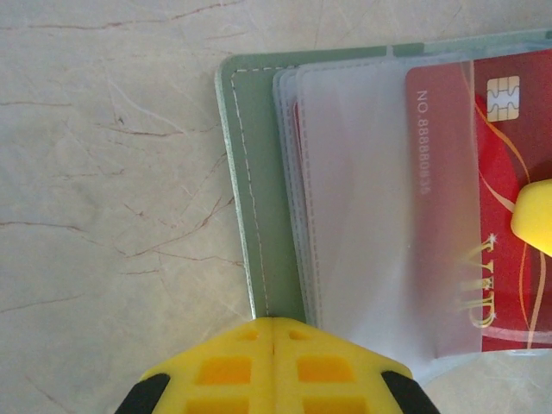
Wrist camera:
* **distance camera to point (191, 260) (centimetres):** 8.6
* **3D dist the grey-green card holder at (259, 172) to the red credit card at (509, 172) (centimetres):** 7.1
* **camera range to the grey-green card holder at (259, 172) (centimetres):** 8.5
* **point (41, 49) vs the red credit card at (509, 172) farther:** red credit card at (509, 172)
